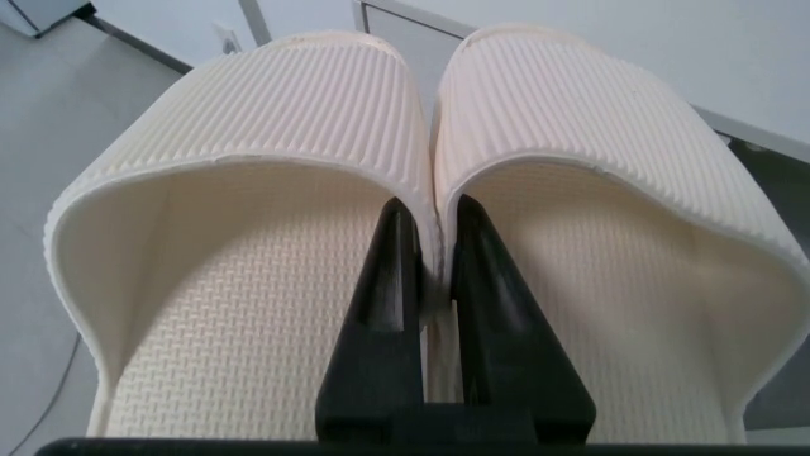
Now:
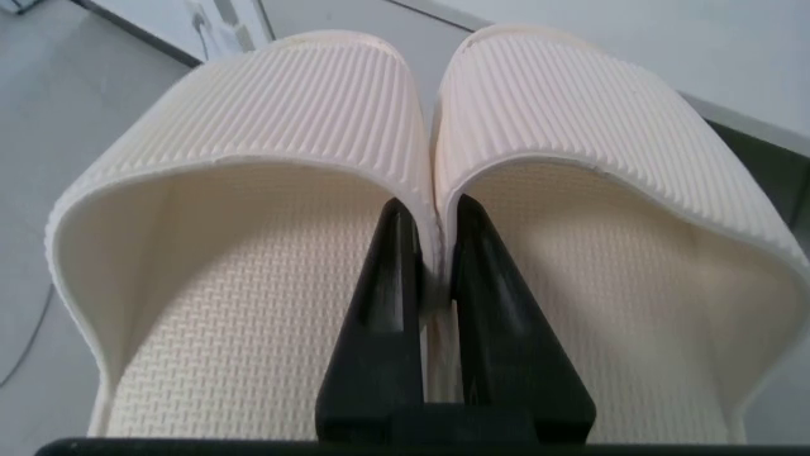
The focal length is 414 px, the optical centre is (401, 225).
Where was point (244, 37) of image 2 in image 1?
hidden
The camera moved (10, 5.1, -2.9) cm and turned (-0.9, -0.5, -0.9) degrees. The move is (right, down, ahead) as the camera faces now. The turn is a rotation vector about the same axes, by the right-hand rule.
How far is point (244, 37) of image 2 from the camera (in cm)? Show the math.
Same point in image 1: hidden, so can't triangulate
Depth ≈ 81.1 cm
